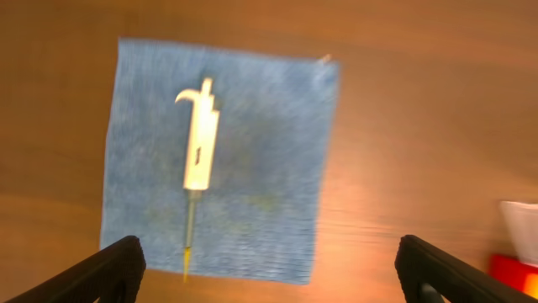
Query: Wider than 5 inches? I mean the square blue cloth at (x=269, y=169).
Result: yes
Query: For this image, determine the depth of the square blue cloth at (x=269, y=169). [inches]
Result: Close to 14.4 inches.
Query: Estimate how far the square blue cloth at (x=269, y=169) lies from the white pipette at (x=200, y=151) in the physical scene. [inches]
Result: Roughly 3.7 inches in a straight line.
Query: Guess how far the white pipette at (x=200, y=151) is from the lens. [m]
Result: Its depth is about 0.341 metres.
